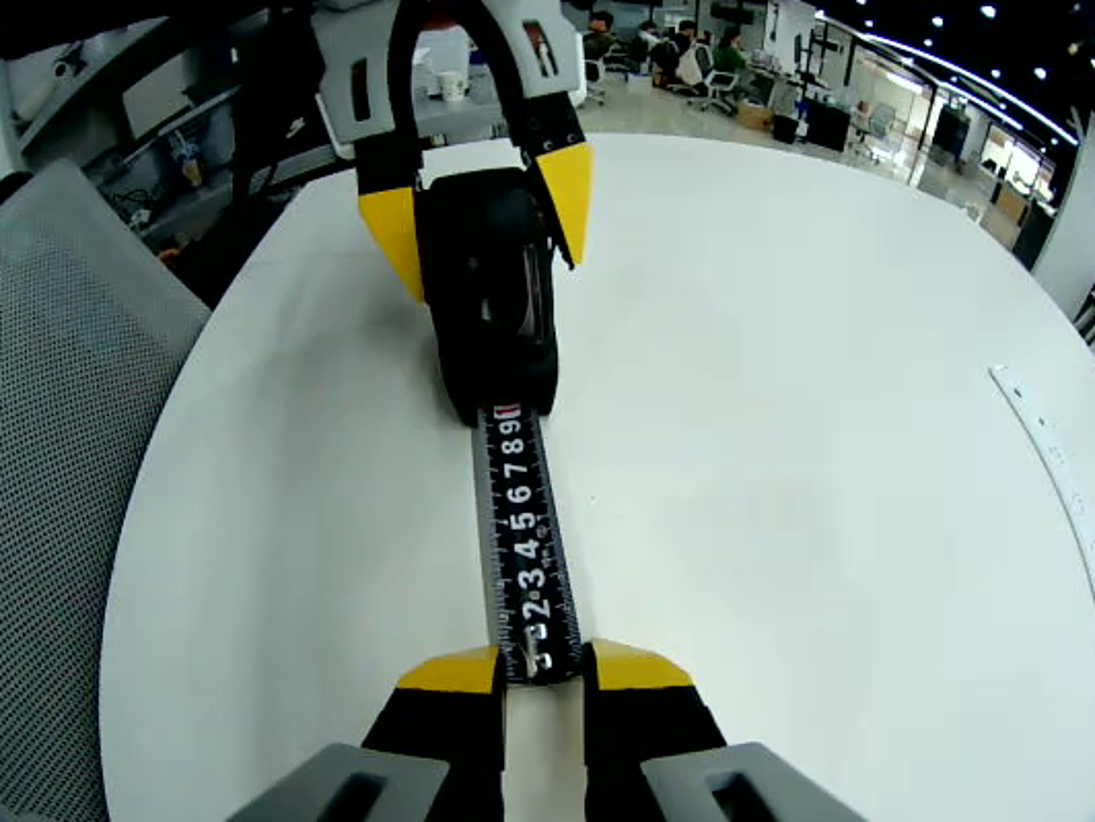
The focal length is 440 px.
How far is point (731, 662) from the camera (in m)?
0.12
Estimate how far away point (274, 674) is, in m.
0.12
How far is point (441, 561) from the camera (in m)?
0.14
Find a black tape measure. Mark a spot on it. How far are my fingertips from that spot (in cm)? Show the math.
Where the fingertips would meet: pixel (542, 641), depth ≈ 12.5 cm
Black tape measure: pixel (536, 621), depth ≈ 11.7 cm
Ahead = object depth - fingertip depth = 11.7 - 12.5 = -0.8 cm
Right of the fingertips ≈ -0.2 cm
Down from the fingertips ≈ -1.1 cm
Total distance = √(ahead² + right² + down²) = √((-0.8)² + (-0.2)² + (-1.1)²) = 1.4 cm
